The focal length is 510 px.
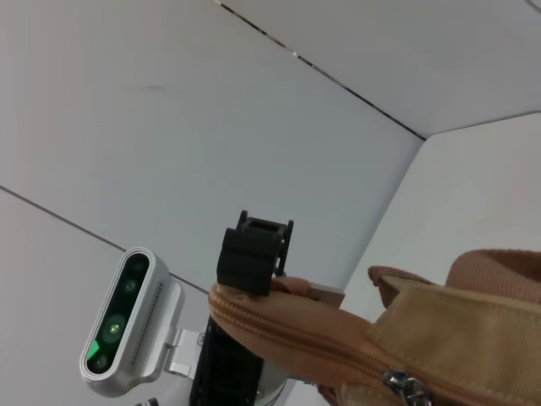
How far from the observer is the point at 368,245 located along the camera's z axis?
84.5 centimetres

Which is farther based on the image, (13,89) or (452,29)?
(13,89)

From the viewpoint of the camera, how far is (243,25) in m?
0.810

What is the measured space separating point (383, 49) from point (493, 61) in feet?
0.498

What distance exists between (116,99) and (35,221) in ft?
0.692

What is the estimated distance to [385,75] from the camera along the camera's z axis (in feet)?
2.460

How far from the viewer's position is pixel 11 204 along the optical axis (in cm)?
73.3

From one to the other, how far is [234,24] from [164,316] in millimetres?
623

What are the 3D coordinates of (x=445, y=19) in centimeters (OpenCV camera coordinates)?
(18.4, -20.1, 56.2)

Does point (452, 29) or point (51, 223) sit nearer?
point (452, 29)

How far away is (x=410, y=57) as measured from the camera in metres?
0.670

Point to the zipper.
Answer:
(296, 339)

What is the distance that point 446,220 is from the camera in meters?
0.673

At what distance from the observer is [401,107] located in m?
0.820

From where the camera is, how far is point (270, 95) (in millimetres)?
824

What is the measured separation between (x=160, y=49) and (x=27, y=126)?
0.727 feet

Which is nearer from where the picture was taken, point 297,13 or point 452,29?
point 452,29

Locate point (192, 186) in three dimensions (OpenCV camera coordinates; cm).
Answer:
(-13.0, -2.8, 79.4)
